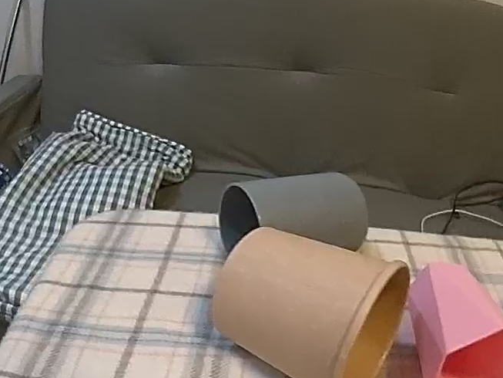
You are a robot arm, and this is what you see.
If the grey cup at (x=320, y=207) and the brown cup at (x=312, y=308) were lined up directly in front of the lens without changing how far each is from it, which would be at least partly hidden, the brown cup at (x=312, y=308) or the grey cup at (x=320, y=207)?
The grey cup
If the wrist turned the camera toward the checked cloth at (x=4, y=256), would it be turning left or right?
Left
